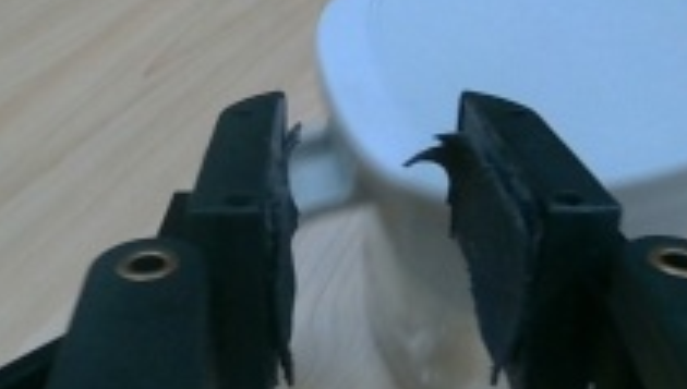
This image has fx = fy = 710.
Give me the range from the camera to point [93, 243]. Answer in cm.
26.1 centimeters.
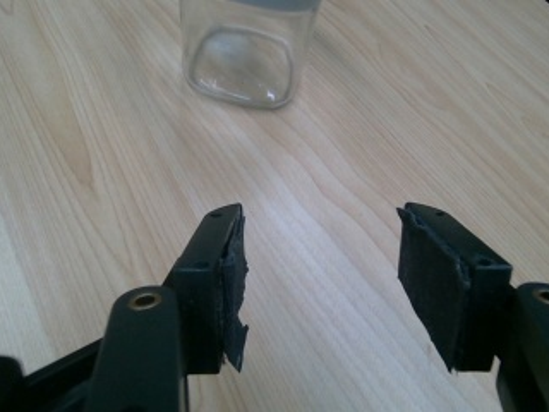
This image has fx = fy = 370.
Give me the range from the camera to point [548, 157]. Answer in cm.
26.2 centimeters.
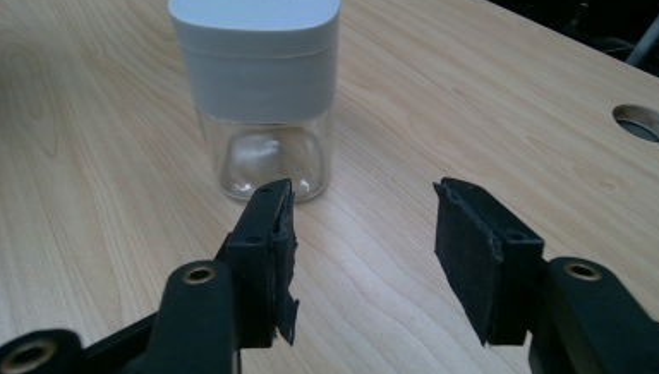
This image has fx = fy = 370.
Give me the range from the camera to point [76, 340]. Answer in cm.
6.0 centimeters.
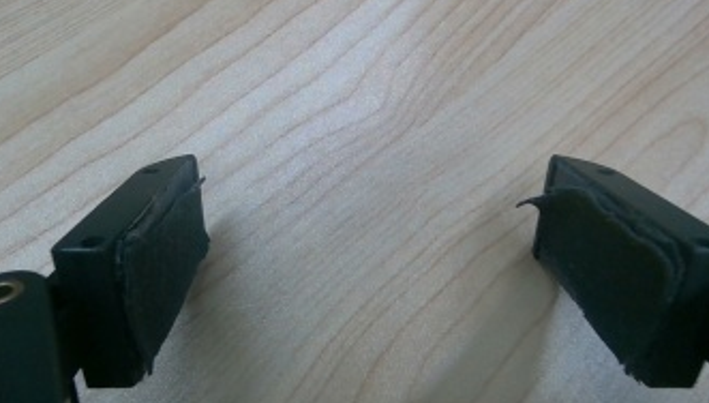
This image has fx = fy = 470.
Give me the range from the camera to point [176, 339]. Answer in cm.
9.4 centimeters.
